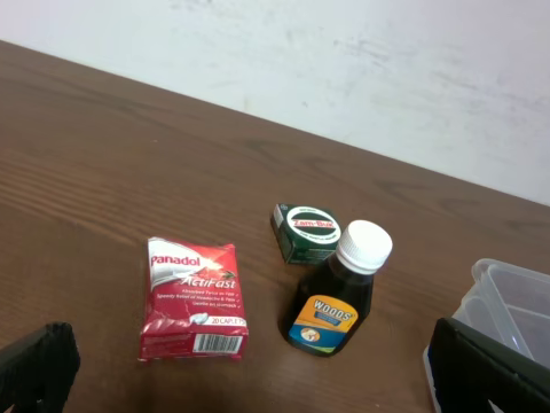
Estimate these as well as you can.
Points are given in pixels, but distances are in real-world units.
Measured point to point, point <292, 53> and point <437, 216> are 31.3 centimeters apart.
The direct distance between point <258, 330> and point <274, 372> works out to 3.4 centimeters.
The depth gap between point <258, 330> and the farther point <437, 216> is 23.7 centimeters.
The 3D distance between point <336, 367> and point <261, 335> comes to 6.0 centimeters.
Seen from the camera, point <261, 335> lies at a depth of 28.5 centimeters.
